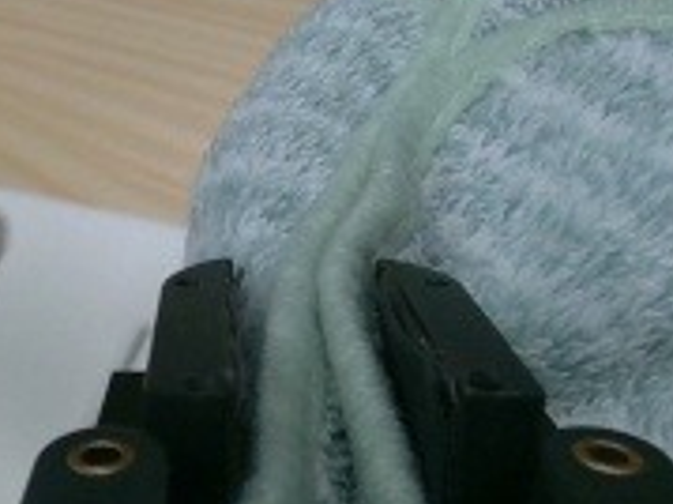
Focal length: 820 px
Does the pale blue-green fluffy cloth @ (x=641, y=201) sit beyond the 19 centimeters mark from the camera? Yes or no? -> no
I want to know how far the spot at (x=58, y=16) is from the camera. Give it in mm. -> 236 millimeters
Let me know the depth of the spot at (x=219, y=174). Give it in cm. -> 13.2 centimeters
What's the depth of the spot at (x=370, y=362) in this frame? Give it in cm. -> 9.0 centimeters
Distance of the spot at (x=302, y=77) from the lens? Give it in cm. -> 14.4 centimeters
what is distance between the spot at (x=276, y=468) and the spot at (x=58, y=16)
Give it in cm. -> 19.7 centimeters
